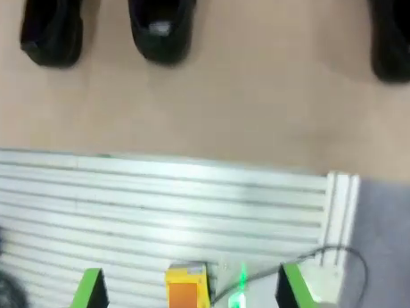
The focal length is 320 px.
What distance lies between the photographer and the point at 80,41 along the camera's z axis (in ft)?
1.41

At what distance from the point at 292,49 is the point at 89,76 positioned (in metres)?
0.29

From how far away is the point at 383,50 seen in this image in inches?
13.85

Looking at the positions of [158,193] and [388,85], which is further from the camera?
[158,193]

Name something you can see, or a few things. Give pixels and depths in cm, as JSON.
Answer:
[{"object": "orange box", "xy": [185, 292], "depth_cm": 52.4}]

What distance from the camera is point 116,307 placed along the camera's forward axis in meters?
0.61

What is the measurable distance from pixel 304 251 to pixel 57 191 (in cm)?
49.8

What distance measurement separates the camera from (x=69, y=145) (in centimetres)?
45.4

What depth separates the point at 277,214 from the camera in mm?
565

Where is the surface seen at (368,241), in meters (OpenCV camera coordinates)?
(0.748, 0.380, 1.304)

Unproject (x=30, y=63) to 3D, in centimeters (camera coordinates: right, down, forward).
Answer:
(-27.4, -15.0, 45.0)

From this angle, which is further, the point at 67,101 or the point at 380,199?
the point at 380,199

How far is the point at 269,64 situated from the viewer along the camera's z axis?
0.42 m

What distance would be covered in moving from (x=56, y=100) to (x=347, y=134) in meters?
0.42

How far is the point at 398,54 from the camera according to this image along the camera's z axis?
1.075 feet

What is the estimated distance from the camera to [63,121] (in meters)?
0.45

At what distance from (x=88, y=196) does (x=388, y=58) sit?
55.9 centimetres

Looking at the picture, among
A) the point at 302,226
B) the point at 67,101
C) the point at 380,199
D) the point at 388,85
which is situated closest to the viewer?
the point at 388,85
